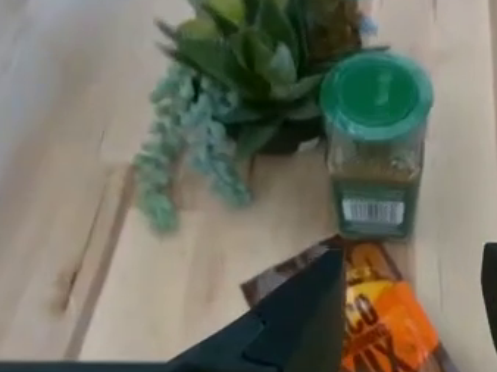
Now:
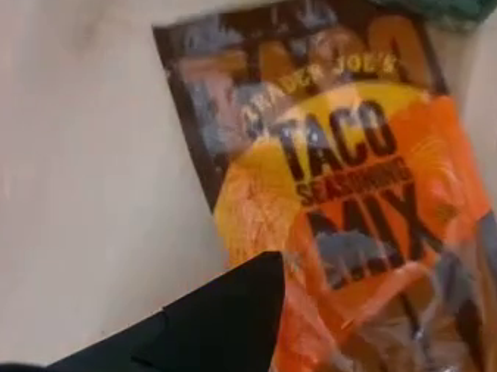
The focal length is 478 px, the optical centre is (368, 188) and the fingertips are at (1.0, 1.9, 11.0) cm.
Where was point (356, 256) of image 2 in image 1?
out of view
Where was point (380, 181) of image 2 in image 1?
[372, 339]
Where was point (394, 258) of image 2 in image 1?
out of view
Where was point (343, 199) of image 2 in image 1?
[353, 354]
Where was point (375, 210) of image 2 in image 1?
[371, 357]
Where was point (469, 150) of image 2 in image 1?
[421, 309]
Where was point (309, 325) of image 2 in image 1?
out of view
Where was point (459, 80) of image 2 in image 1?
[408, 270]
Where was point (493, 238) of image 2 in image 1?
[442, 357]
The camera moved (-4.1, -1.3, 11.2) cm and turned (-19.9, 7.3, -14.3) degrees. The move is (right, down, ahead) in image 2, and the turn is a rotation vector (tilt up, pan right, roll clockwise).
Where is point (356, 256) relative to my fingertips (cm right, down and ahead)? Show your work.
Same point in image 1: out of view, so can't triangulate
Estimated depth ≈ 12.1 cm
Right of the camera = (x - centre x) · depth / focal length = (356 - 368) · 12.1 / 478 = -0.3 cm
Down from the camera = (y - centre y) · depth / focal length = (256 - 188) · 12.1 / 478 = 1.7 cm
Offset = (right, down, depth) - fingertips = (-0.3, 1.7, 12.1) - (1.0, 1.9, 11.0) = (-1.3, -0.2, 1.1) cm
Is that point where the fingertips would close? maybe
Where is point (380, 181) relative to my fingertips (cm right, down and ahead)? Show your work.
Same point in image 1: (372, 339)
Lens distortion: small
Corrected for the turn = (372, 339) rotated by (19.9, -7.3, 14.3) degrees = (296, 159)
Disparity in x = 296 - 380 = -84 px
Pixels from centre = 296 - 368 = -72 px
Depth = (focal length · move right - pixels from centre · move ahead) / disparity = (478 · (-4.1) - (-72) · 11.2) / (-84) = (-1959.8 - (-806.4)) / (-84) = -1153.4 / (-84) = 13.7 cm
Right of the camera = (x - centre x) · depth / focal length = (380 - 368) · 13.7 / 478 = 0.3 cm
Down from the camera = (y - centre y) · depth / focal length = (181 - 188) · 13.7 / 478 = -0.2 cm
Offset = (right, down, depth) - fingertips = (0.3, -0.2, 13.7) - (1.0, 1.9, 11.0) = (-0.7, -2.1, 2.7) cm
Is that point where the fingertips would close? no
